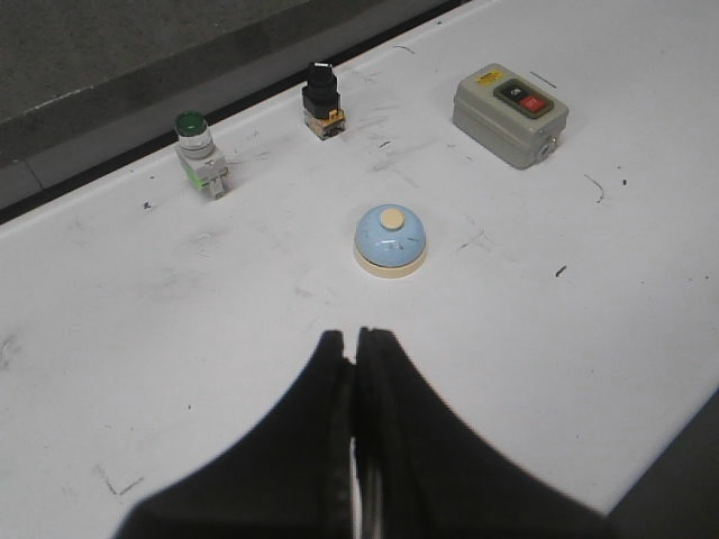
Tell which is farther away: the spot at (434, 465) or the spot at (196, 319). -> the spot at (196, 319)
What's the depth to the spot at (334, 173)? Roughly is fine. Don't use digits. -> fifty-three centimetres
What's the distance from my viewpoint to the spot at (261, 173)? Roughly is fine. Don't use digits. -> fifty-three centimetres
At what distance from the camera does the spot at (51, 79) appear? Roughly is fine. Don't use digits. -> forty-six centimetres
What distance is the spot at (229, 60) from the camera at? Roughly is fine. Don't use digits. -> fifty-three centimetres
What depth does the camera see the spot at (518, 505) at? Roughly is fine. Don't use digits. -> six centimetres
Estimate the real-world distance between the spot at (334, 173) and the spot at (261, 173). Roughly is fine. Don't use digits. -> seven centimetres
